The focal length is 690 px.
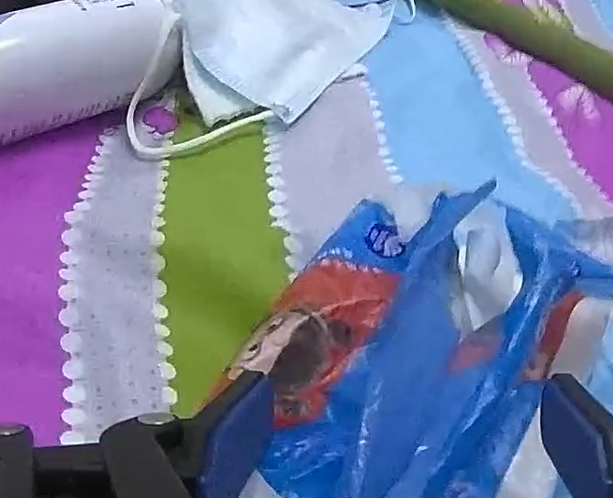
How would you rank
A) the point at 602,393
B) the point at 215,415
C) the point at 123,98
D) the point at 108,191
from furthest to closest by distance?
the point at 123,98, the point at 108,191, the point at 602,393, the point at 215,415

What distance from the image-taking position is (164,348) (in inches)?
8.42

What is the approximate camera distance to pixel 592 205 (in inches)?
12.07

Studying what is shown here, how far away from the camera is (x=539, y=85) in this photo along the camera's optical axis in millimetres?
405

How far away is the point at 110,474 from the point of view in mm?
87

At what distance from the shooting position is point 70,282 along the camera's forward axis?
0.23 metres

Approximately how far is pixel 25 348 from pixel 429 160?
205mm

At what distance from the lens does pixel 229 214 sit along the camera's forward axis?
10.81 inches

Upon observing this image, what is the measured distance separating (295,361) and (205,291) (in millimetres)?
78

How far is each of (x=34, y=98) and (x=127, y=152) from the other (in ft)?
0.17

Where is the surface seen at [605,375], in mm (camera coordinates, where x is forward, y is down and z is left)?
(234, 48, -109)

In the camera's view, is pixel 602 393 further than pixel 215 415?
Yes

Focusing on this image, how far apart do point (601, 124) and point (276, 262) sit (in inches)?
10.00

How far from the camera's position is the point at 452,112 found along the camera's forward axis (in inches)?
14.24

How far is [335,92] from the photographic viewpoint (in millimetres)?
360

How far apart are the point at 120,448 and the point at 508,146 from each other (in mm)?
295

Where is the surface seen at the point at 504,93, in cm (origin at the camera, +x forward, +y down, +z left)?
(38.5, -9.2, -11.5)

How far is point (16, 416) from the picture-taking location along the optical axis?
188 mm

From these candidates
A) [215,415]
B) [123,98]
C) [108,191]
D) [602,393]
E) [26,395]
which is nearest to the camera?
[215,415]

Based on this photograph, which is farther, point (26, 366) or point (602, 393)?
point (602, 393)

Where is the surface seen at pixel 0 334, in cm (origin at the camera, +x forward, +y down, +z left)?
(20.6, 2.8, 10.0)

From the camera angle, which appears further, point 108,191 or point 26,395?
point 108,191

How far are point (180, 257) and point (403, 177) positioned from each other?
119 mm
